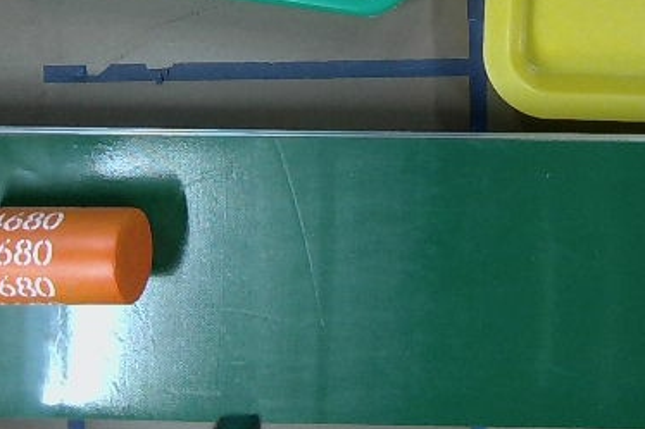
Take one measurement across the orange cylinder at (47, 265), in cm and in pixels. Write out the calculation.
Actual size ≈ 4.4 cm
Opposite edges: (47, 207), (47, 302)
Apparent size = 302 - 207 = 95 px
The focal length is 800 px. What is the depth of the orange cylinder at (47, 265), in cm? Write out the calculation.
Distance from the camera = focal length * actual size / apparent size = 800 * 4.4 / 95 = 37.1 cm
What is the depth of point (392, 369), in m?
0.40
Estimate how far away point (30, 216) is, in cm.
38.0
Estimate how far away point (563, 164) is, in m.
0.39
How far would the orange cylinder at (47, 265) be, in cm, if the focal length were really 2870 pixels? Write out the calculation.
Distance from the camera = focal length * actual size / apparent size = 2870 * 4.4 / 95 = 132.9 cm
